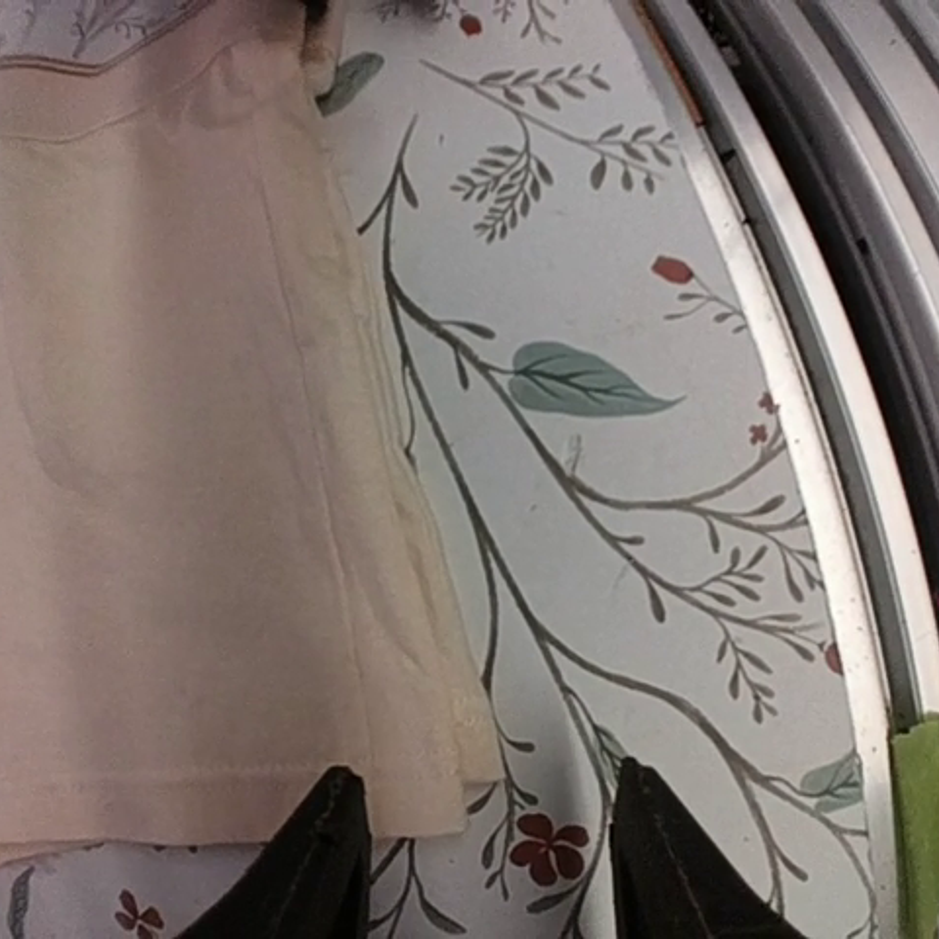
The fingertips will meet the cloth at [163, 597] after a gripper-frame move of 2.8 in left, 0.1 in up and 1.7 in forward.
